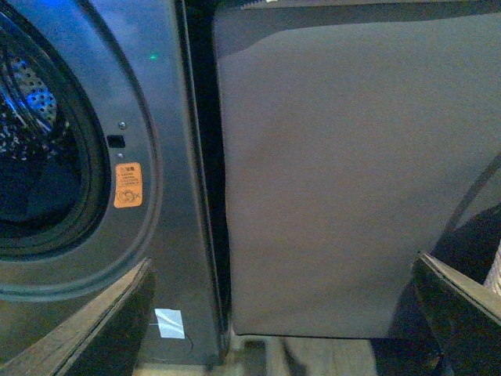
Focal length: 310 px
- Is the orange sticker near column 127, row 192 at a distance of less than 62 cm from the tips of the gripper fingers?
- Yes.
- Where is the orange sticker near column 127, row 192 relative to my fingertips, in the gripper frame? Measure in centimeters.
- In the end effector's own frame, reaching the orange sticker near column 127, row 192 takes a move of 14.8 cm to the left, 10.8 cm down and 23.0 cm forward.
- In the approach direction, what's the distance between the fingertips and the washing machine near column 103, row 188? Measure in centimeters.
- 24.0 cm more.
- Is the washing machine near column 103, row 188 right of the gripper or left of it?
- My answer: left.
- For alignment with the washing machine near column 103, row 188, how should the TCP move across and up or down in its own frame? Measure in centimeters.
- Shift 18.1 cm to the left and 10.9 cm down.
